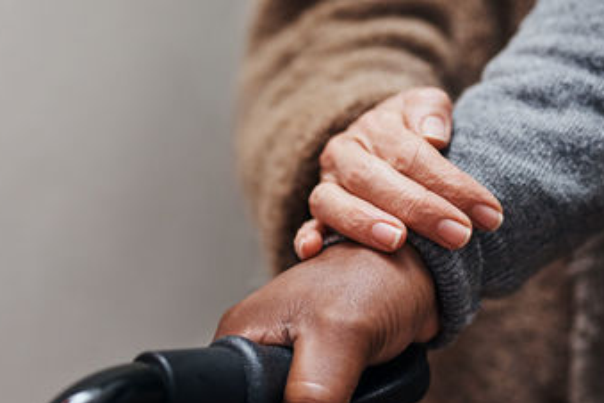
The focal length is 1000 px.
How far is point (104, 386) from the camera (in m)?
0.443
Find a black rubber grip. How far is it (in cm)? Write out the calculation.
Position in the image: (364, 400)
Edges: (246, 380), (428, 382)
Size in pixels = √((428 − 246)² + (382 − 380)²) = 182 px
Physical size ≈ 9.5 cm
Depth = focal length × physical size ÷ size in pixels = 1000 × 9.5 ÷ 182 = 52.2 cm
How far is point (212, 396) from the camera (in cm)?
46.6
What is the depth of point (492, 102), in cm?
60.7
